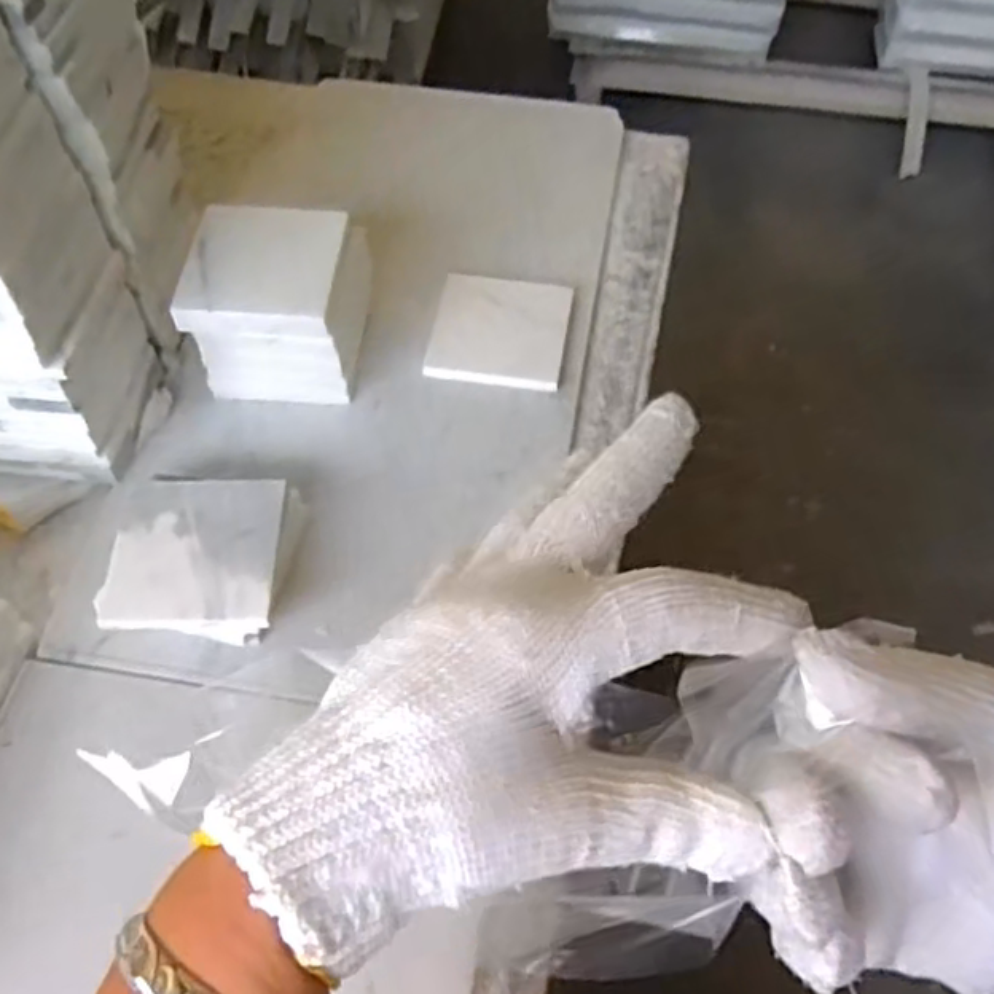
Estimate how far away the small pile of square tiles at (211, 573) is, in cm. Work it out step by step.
Edges: (108, 562), (291, 562)
Physical span ≈ 11.4 cm
Apparent span = 291 − 108 = 183 px
Focal length ≈ 970 px
Distance from the camera = focal length × physical span / apparent span = 970 × 11.4 / 183 = 60.4 cm
